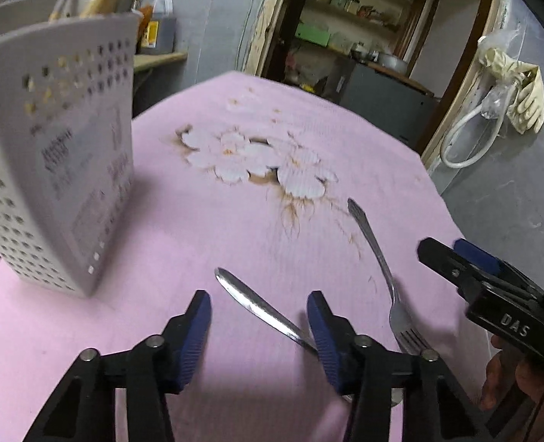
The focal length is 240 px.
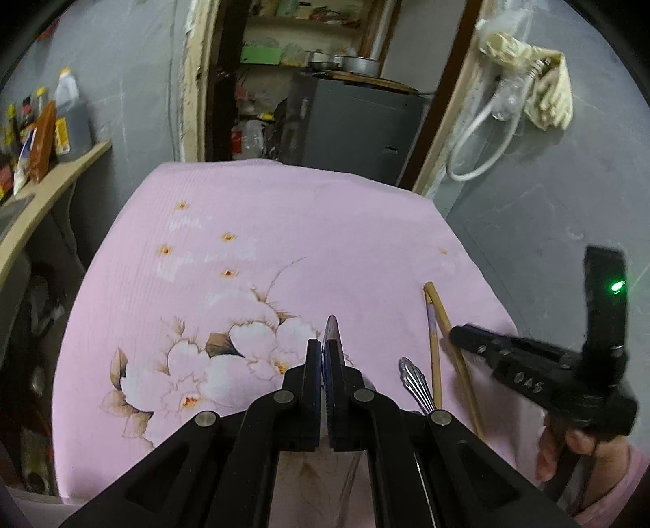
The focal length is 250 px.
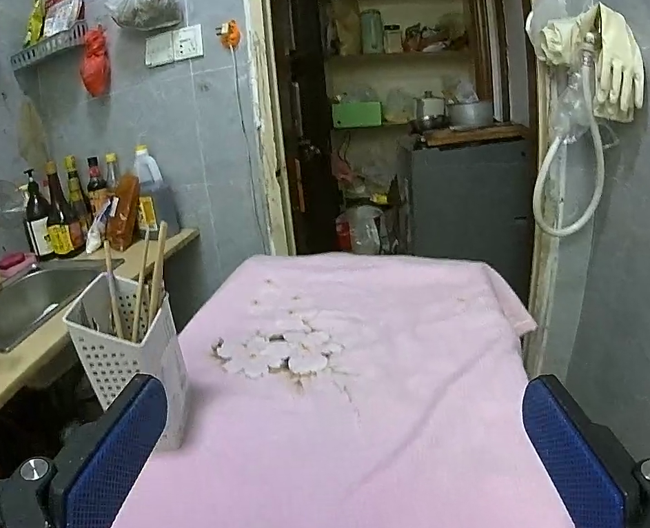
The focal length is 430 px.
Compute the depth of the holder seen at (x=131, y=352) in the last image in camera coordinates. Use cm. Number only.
35.0
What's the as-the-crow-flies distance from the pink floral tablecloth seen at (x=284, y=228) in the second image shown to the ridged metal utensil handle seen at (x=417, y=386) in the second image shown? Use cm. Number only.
19.9
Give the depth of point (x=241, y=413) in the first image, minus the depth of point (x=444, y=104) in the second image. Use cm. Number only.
-44.8
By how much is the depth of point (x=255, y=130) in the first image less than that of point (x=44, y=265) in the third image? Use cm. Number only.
70.7
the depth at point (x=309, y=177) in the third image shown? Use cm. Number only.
182.8
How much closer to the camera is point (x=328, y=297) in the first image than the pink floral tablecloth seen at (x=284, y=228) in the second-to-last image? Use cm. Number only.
11.1
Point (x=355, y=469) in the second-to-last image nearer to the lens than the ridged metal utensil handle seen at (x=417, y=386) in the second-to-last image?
yes
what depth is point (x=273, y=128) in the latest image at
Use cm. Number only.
101.8
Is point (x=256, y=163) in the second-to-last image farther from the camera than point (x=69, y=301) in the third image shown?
no
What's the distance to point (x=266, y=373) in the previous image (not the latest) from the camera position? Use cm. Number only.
16.5
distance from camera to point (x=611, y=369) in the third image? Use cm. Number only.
80.5
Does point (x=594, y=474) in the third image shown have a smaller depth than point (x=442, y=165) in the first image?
yes
